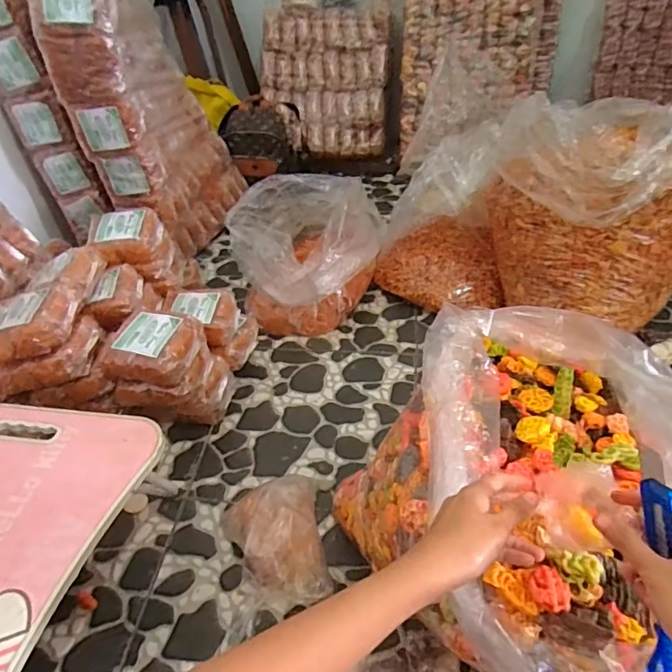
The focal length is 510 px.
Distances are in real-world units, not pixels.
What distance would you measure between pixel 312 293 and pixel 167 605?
0.627 metres

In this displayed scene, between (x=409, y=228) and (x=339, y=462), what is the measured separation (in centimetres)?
59.2

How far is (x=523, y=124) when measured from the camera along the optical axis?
909mm

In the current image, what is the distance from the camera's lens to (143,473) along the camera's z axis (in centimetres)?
63.3

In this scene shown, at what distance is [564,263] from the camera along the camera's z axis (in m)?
0.970

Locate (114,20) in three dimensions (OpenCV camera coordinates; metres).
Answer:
(-0.427, -0.609, 0.984)

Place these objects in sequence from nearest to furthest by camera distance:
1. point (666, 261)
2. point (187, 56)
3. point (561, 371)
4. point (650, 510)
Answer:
point (650, 510)
point (561, 371)
point (666, 261)
point (187, 56)

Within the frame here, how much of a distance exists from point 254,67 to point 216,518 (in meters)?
1.625

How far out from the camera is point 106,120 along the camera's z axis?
3.550 ft

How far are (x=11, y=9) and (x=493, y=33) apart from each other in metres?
1.167

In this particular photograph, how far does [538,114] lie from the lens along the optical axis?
0.855 meters

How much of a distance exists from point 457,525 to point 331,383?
2.320ft

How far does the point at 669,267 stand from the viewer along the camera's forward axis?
94.4 centimetres

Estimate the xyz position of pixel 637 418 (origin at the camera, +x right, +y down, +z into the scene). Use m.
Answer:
(0.326, 0.089, 0.553)

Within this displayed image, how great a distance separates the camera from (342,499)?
2.668 ft

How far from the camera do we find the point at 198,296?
1017mm

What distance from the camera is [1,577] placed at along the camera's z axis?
533mm

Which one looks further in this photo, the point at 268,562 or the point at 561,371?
the point at 268,562

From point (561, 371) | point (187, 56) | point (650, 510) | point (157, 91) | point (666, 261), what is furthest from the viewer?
point (187, 56)

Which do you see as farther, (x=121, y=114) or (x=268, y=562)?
(x=121, y=114)

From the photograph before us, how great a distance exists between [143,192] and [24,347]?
52.6cm

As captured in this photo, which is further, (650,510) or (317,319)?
(317,319)

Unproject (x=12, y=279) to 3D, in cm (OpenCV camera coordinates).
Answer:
(-60.3, -10.6, 95.0)
